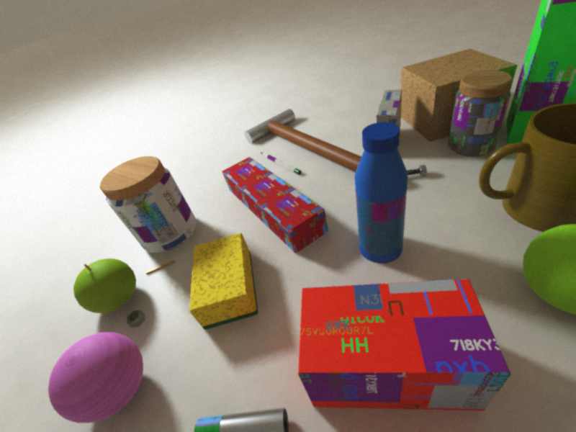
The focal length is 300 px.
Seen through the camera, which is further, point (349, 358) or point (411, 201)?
point (411, 201)

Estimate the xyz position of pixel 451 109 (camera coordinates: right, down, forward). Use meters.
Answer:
(0.244, -0.160, 0.449)

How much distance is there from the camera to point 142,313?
13.36 inches

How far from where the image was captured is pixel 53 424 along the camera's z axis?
0.28 metres

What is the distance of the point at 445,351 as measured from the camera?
0.19 metres

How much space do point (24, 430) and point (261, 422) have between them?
232 mm

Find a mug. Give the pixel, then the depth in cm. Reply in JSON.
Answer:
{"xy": [540, 171], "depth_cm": 28.7}

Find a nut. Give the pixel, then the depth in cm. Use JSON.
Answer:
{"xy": [134, 317], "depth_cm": 34.1}

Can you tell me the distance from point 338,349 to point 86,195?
23.21 inches

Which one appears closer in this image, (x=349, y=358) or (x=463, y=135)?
(x=349, y=358)

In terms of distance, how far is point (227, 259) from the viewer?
330mm

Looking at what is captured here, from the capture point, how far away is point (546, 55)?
35.5 cm

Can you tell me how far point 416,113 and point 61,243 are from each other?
2.020 feet

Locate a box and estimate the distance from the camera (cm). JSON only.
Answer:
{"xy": [276, 204], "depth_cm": 38.0}

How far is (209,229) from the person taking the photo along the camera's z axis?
433 mm

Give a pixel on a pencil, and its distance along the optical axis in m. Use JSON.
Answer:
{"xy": [281, 163], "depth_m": 0.511}

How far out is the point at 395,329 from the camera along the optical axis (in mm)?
204

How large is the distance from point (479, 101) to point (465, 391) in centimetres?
34.0

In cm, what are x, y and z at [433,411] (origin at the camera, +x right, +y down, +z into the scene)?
(10.8, 14.6, 22.4)

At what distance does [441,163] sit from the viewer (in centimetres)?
43.6

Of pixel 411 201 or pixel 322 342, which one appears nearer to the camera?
pixel 322 342
